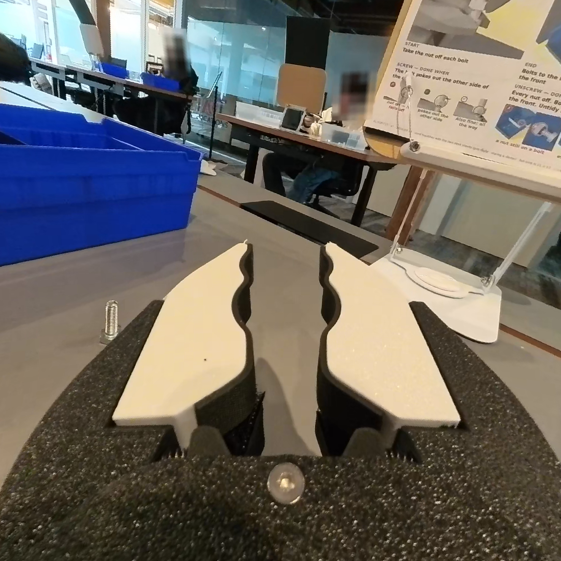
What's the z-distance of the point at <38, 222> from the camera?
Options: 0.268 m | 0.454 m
0.268 m
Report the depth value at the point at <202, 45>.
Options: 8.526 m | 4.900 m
4.900 m
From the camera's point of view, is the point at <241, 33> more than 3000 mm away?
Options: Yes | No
Yes
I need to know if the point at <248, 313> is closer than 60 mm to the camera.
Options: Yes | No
No
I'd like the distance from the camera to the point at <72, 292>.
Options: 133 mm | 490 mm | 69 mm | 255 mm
255 mm
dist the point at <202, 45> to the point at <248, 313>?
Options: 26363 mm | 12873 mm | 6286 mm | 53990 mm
6286 mm
